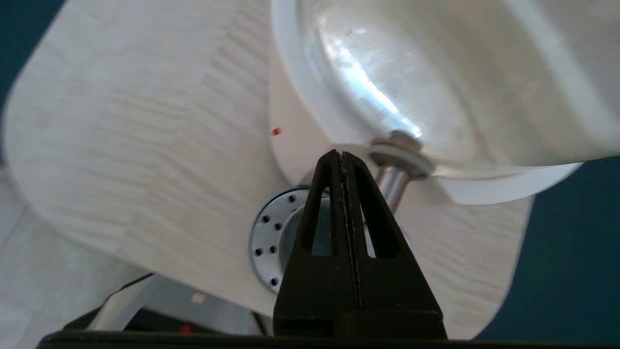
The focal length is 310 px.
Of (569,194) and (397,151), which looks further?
(569,194)

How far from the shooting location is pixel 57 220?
0.345m

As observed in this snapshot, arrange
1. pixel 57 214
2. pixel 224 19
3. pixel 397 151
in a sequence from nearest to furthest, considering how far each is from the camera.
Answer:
pixel 397 151, pixel 57 214, pixel 224 19

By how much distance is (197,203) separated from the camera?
1.191 feet

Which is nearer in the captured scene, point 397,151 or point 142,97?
point 397,151

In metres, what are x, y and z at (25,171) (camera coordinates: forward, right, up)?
(0.347, -0.323, 0.004)

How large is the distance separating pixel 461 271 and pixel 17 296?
132.9cm

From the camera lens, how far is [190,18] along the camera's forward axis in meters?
0.396

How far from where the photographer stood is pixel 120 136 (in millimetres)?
364

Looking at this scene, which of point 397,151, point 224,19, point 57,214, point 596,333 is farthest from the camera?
point 596,333

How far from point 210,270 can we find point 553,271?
0.797 m

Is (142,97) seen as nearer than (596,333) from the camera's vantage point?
Yes

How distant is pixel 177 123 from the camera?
0.373 meters

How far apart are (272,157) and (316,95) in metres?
0.244

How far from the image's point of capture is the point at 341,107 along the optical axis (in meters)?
0.143

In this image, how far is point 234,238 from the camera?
36.2cm

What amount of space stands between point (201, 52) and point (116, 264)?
37.32 inches

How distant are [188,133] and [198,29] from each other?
13.8 centimetres

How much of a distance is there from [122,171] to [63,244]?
94.0cm

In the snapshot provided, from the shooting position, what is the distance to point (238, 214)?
1.203 feet

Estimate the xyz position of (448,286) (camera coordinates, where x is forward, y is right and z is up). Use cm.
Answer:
(38.6, 17.3, -13.9)

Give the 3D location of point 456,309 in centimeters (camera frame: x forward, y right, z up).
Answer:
(38.4, 18.2, -16.7)

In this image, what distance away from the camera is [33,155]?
35.0cm
